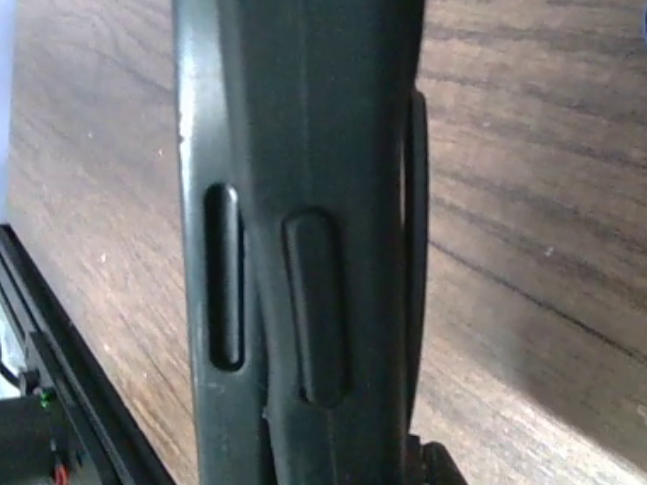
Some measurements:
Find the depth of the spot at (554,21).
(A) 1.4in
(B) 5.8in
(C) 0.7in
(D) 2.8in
(B) 5.8in
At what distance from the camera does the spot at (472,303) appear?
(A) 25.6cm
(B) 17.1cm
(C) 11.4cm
(B) 17.1cm
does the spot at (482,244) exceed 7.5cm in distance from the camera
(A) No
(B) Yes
(B) Yes
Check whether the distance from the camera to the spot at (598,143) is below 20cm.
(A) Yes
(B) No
(A) Yes
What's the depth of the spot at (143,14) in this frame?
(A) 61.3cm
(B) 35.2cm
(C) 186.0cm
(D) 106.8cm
(B) 35.2cm
